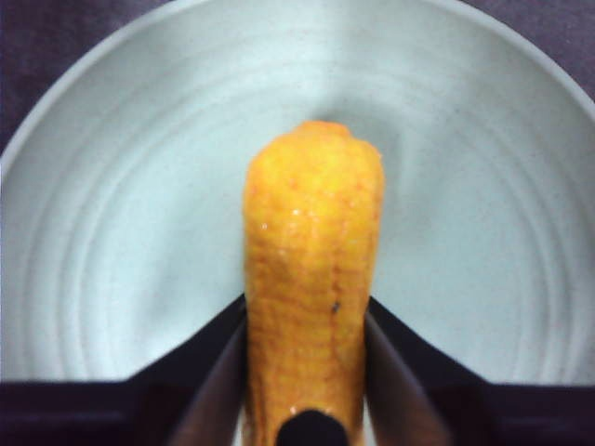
camera to the corn at (313, 259) distance pls
Reply in plain English.
Answer: Estimated at 10.1 cm.
Checking: how far is the plate at (121, 232) from the corn at (313, 259)? Reply in plain English.
Answer: ~7.2 cm
How far is the spot at pixel (46, 259) to the spot at pixel (204, 152)? Reply in plain English.
Answer: I'd say 5.9 cm.
Tell me how far into the scene the plate at (121, 232) sits, measured from the camera. Reply in plain English.
Answer: Looks like 13.7 cm.
Which is nearest the camera out of the spot at pixel (61, 307) and the spot at pixel (323, 273)? Reply in plain English.
Answer: It's the spot at pixel (323, 273).
